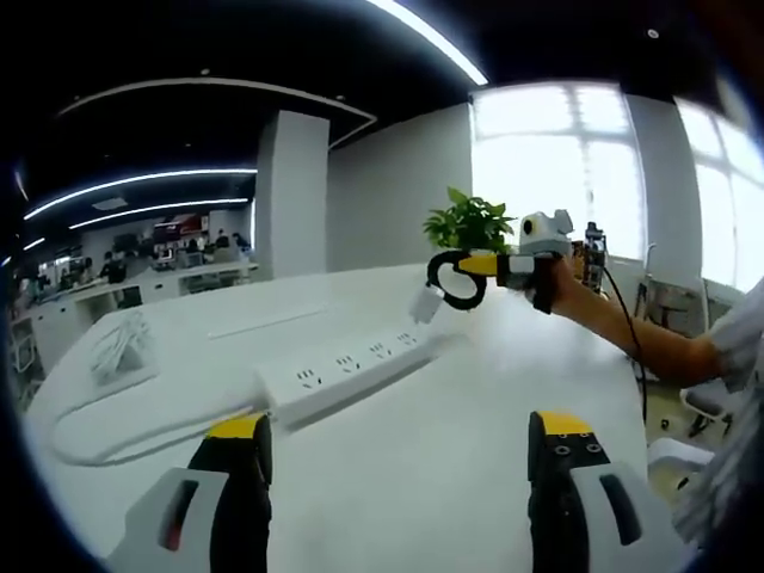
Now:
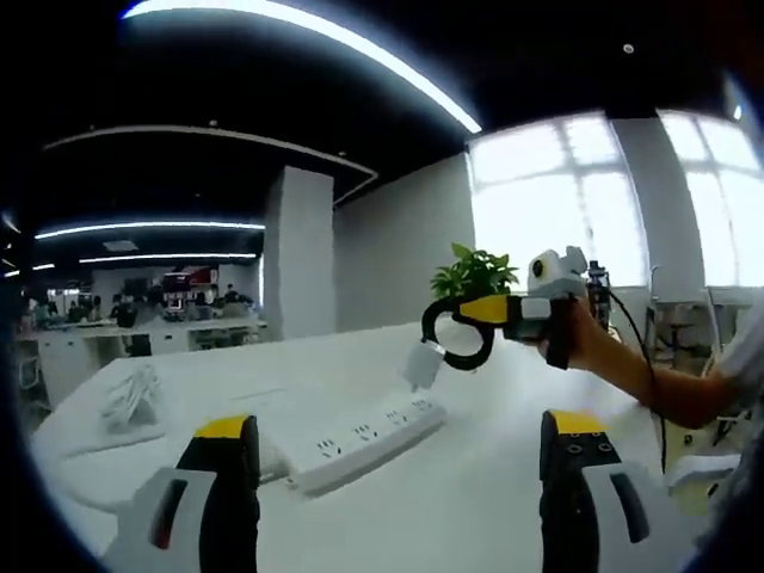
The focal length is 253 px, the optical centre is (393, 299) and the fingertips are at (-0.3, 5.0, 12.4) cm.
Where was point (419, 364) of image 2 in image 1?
[422, 305]
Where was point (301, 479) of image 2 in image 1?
[280, 412]
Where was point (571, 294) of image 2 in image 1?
[555, 253]
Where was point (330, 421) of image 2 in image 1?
[312, 353]
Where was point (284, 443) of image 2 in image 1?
[265, 376]
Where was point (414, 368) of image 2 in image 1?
[419, 307]
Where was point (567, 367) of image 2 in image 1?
[551, 311]
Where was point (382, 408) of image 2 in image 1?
[368, 341]
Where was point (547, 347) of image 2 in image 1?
[533, 294]
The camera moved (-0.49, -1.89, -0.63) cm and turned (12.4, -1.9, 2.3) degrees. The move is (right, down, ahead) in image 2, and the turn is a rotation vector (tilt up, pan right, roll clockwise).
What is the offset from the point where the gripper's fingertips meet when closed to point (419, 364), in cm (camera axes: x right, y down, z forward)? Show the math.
Same point in image 1: (422, 305)
Lens distortion: too large to triangulate
Depth by eye ≈ 26.8 cm
Right of the camera ≈ 2.9 cm
Down from the camera ≈ 7.2 cm
Offset = (right, down, depth) − fingertips = (2.9, 7.2, 26.8) − (-0.3, 5.0, 12.4) = (3.2, 2.2, 14.4) cm
Would closing now pinch that exact spot? no
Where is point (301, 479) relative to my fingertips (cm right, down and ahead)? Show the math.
Same point in image 1: (280, 412)
Lens distortion: too large to triangulate
Depth by eye ≈ 16.2 cm
Right of the camera ≈ -7.7 cm
Down from the camera ≈ 15.1 cm
Offset = (right, down, depth) − fingertips = (-7.7, 15.1, 16.2) − (-0.3, 5.0, 12.4) = (-7.4, 10.1, 3.8) cm
Would closing now pinch that exact spot? no
